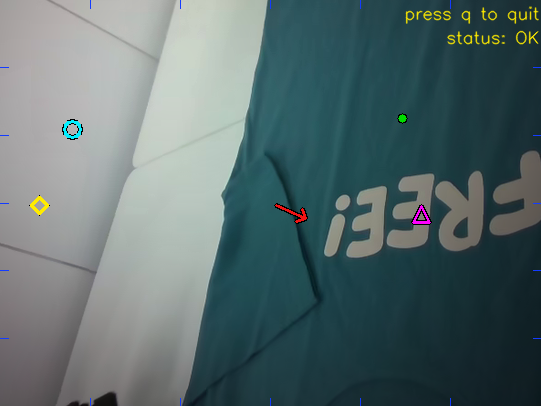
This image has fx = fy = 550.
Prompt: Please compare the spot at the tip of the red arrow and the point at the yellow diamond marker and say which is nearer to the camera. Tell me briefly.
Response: the spot at the tip of the red arrow

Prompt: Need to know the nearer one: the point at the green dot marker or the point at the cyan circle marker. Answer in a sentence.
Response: The point at the green dot marker is closer.

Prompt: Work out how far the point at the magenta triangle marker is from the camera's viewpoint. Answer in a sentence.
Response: It's about 0.376 metres away.

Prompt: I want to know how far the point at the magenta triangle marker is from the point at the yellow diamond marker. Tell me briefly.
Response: Approximately 0.651 metres.

